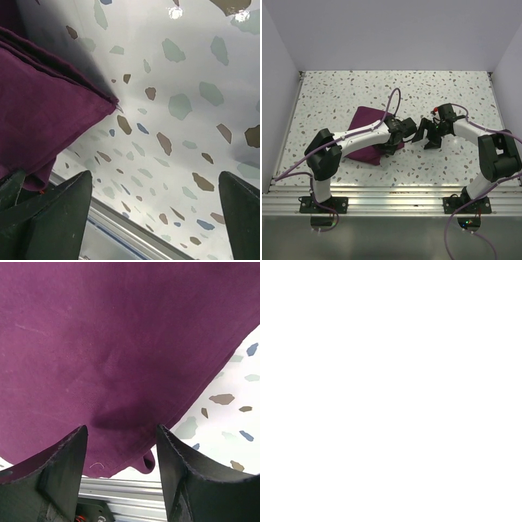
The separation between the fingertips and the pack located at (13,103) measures 0.129 m.
